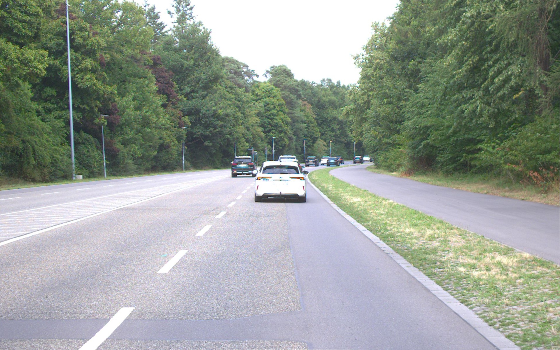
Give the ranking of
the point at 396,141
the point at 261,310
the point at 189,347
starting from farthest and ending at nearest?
the point at 396,141 → the point at 261,310 → the point at 189,347

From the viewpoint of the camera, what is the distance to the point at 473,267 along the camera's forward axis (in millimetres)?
13695

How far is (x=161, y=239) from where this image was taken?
18.3m

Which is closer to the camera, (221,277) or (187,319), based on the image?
(187,319)

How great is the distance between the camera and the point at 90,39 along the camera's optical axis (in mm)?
78651

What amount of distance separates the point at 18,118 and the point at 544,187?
41.7 metres

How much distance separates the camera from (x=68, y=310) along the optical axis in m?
9.90

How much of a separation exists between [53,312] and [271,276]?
3710 mm

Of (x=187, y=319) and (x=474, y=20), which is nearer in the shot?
(x=187, y=319)

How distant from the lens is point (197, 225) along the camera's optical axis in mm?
21865

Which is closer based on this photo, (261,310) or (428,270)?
(261,310)

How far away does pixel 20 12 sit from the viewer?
57726 millimetres

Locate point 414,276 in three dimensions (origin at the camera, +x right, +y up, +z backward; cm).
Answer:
(179, -138, -1310)

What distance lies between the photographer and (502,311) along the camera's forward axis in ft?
32.8

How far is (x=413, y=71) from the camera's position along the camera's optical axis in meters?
78.2

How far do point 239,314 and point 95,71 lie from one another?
71648mm

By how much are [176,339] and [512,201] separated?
2400 cm

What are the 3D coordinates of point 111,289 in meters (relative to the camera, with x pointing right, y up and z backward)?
(-1.94, -1.36, -11.61)

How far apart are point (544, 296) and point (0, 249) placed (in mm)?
9372

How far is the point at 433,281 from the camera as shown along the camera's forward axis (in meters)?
12.7

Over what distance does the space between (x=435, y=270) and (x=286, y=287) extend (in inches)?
110

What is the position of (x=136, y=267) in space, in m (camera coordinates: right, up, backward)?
(-1.95, -1.31, -13.74)

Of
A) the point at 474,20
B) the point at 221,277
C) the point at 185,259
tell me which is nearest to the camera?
the point at 221,277
